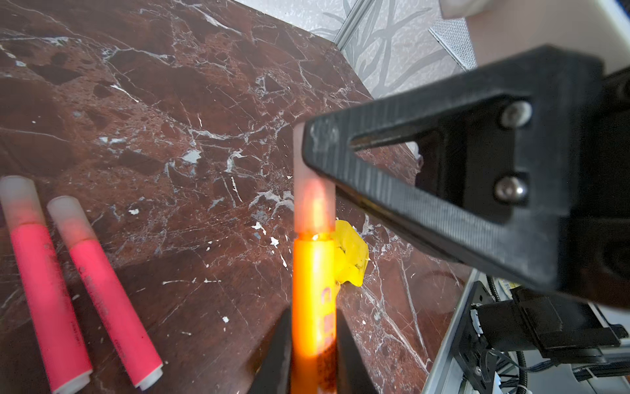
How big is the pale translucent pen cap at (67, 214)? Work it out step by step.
Actual span ≈ 3.4 cm
Endpoints: (58, 196), (81, 241)
Span in the image = sqrt((81 - 58)^2 + (241 - 196)^2) = 51 px
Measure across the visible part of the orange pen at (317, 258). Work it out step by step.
Actual span ≈ 1.3 cm
Endpoints: (293, 258), (333, 258)
Span in the image = 333 - 293 = 40 px
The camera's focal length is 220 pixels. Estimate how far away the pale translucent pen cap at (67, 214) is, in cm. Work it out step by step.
Depth = focal length * actual span / span in the image = 220 * 3.4 / 51 = 14.7 cm
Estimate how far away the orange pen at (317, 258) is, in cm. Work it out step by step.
Depth = focal length * actual span / span in the image = 220 * 1.3 / 40 = 7.2 cm
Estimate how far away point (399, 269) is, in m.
0.340
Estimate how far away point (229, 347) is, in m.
0.176
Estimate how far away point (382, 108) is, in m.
0.071
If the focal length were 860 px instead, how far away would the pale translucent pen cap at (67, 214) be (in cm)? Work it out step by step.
Depth = focal length * actual span / span in the image = 860 * 3.4 / 51 = 57.3 cm
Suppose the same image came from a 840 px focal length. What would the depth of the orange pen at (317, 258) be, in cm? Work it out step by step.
Depth = focal length * actual span / span in the image = 840 * 1.3 / 40 = 27.3 cm
